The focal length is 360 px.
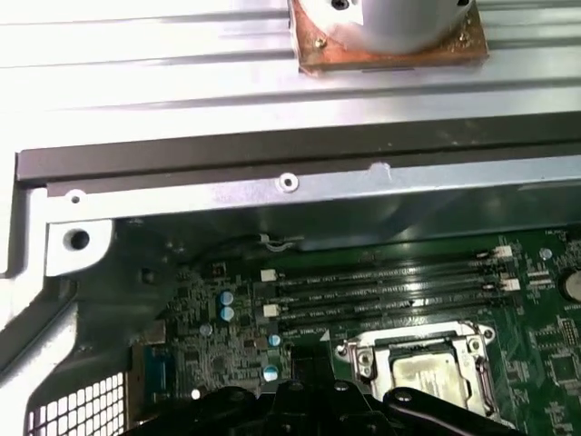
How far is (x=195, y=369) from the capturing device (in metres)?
0.21

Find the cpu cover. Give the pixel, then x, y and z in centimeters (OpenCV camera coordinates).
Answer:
[366,361], at (4.7, 8.4, 21.5)

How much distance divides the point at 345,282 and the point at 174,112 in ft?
0.59

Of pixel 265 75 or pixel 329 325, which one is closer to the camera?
pixel 329 325

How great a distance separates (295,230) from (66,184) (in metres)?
0.11

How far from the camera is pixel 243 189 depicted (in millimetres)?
87

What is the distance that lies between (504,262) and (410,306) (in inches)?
2.50

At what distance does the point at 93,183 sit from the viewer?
0.09 metres

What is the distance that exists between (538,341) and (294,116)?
227mm

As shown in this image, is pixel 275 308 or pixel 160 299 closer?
pixel 160 299

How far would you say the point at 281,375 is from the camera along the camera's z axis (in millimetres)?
215

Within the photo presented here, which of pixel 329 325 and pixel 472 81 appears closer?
pixel 329 325

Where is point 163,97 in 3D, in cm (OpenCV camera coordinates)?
(-9.6, -9.5, 27.6)

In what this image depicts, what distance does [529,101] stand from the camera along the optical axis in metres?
0.29

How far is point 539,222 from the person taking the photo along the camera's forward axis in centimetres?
22.7

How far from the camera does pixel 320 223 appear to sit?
176mm

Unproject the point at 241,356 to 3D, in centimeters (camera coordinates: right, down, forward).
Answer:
(-2.8, 8.1, 21.7)

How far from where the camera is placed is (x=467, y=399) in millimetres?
211
